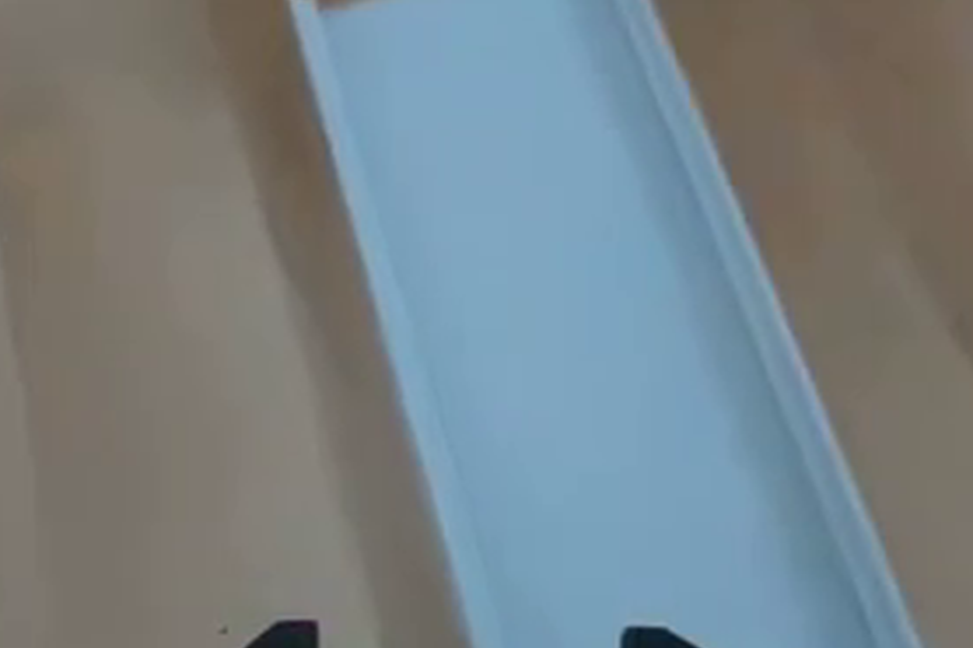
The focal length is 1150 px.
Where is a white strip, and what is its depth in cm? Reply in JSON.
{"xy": [645, 502], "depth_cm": 15.0}
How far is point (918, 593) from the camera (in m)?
0.141
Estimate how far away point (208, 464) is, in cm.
16.2
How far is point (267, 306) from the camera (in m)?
0.168
